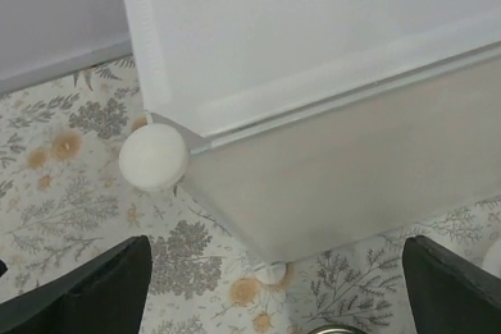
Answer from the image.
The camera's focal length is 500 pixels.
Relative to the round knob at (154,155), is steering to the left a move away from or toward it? toward
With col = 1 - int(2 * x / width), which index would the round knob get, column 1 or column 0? column 1
